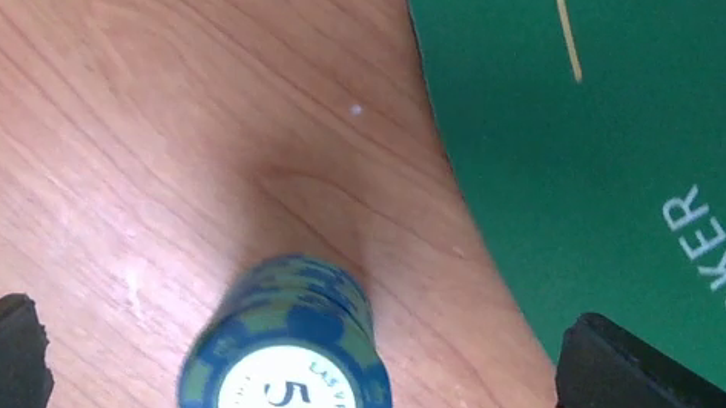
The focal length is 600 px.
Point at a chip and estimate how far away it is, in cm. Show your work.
Position in the image: (284, 378)
Edge pixels: (181, 375), (387, 375)
Size in the image = 387 - 181 = 206 px
Physical size: about 3.9 cm
Depth = focal length * physical size / size in the image = 600 * 3.9 / 206 = 11.4 cm
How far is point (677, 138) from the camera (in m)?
0.15
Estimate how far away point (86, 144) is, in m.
0.15
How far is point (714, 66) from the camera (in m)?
0.14
